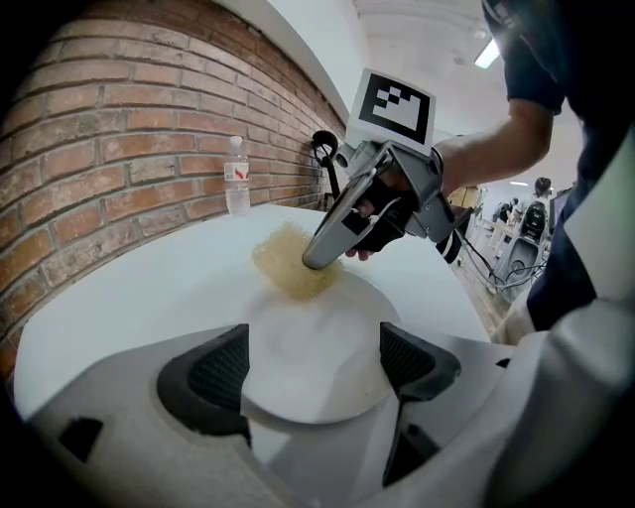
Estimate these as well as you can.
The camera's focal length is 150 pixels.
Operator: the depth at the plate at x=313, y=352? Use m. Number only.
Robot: 0.106
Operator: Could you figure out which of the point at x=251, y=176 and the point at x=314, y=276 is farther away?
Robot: point at x=251, y=176
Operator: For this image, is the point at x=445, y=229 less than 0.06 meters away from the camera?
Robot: No
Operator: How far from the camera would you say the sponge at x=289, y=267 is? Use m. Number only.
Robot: 0.156
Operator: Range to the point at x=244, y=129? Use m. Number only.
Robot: 0.388
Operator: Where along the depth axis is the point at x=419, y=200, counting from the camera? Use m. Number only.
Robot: 0.098
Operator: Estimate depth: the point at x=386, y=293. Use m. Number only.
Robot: 0.171
